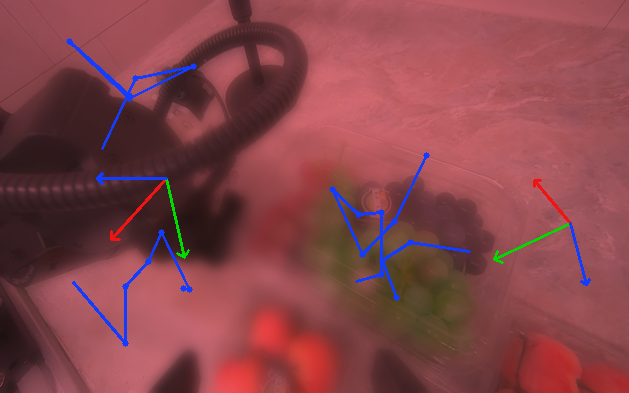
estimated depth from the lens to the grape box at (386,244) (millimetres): 208
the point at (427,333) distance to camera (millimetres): 180
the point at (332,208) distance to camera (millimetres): 247
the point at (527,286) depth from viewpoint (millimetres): 263
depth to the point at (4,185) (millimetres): 70
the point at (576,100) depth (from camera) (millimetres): 374
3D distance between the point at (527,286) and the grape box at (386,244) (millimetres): 154
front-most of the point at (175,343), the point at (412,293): point at (412,293)
